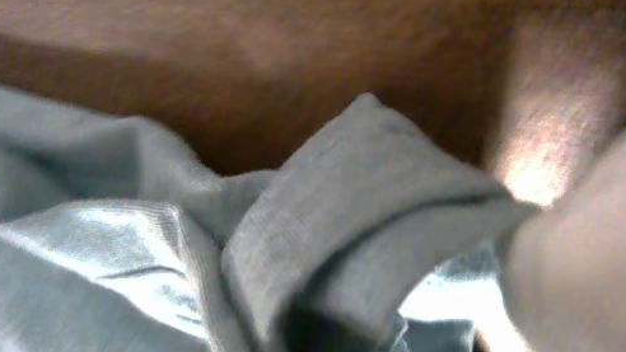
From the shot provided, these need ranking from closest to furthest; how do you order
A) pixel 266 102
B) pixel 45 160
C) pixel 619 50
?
pixel 619 50 → pixel 266 102 → pixel 45 160

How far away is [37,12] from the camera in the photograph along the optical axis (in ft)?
0.28

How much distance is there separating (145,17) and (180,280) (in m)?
0.06

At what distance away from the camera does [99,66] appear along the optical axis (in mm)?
89

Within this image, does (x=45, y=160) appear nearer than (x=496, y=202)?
No

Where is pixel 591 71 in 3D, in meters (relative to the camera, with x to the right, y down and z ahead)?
(0.041, -0.015, 0.062)

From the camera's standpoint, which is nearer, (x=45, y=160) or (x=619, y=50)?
(x=619, y=50)

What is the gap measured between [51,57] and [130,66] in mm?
21

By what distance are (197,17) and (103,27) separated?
0.02m

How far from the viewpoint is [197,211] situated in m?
0.10

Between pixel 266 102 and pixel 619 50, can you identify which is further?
pixel 266 102

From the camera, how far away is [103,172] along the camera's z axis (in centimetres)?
10.5

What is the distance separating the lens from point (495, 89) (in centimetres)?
6.8

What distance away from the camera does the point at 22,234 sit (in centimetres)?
11.4

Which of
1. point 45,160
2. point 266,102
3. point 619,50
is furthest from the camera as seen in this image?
point 45,160

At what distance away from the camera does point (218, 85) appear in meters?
0.08

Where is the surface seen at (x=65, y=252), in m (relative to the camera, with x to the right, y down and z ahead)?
(-0.069, 0.021, 0.112)

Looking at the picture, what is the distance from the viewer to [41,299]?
123mm

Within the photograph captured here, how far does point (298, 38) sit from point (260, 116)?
0.02 m

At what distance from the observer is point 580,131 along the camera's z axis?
0.07 meters

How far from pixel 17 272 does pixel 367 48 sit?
0.12 meters

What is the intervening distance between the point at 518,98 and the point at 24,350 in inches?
5.98

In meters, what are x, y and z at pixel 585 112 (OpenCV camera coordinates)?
(0.043, -0.010, 0.065)
